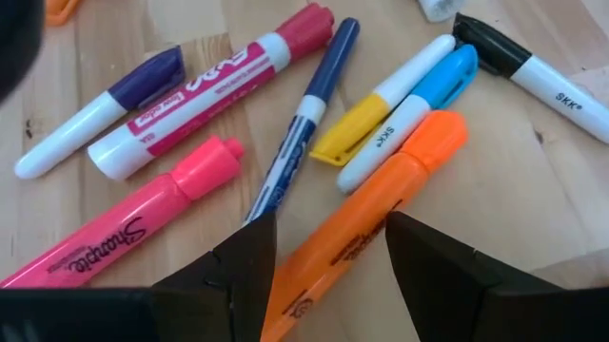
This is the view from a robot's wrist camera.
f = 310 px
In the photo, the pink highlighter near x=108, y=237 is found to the left of the gripper.
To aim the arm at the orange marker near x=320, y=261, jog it 0.01 m to the left and 0.01 m down.
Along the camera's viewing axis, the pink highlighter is 0.11 m out.
